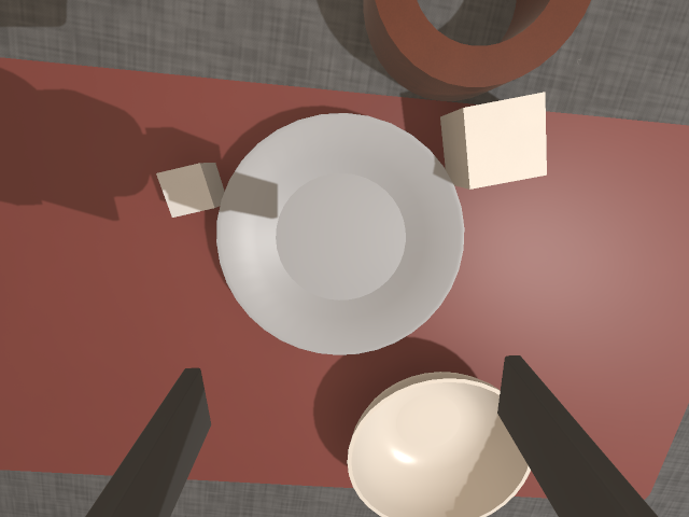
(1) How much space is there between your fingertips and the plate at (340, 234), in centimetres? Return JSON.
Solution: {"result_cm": 15.0}
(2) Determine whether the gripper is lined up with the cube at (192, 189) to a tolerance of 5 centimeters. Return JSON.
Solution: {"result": false}
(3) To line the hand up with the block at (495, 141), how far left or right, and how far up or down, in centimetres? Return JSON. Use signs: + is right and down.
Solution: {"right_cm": 8.4, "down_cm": -7.6}
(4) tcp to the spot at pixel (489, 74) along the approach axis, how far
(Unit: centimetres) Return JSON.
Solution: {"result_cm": 11.0}
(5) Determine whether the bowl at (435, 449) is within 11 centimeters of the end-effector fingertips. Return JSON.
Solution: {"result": false}
